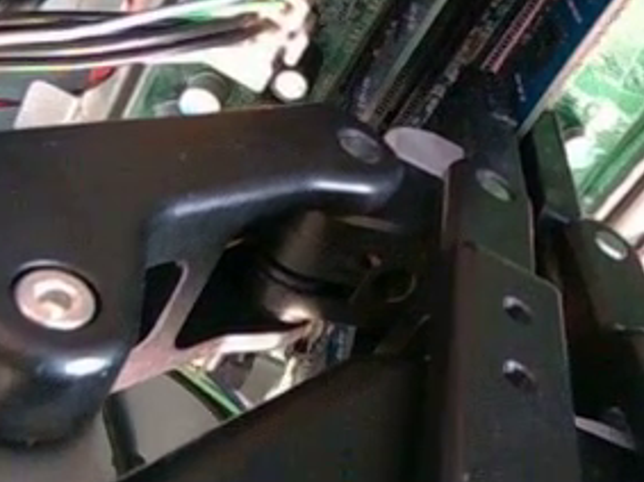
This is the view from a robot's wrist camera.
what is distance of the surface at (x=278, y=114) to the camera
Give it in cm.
11.7 cm or so.
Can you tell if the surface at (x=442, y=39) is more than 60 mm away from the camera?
Yes
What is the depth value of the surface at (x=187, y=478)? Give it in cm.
It's 7.1 cm away.
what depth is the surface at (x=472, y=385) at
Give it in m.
It's roughly 0.083 m from the lens.
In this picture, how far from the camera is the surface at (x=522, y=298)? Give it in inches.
Roughly 3.9 in.
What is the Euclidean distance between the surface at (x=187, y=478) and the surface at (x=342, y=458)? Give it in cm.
About 1.4 cm apart.
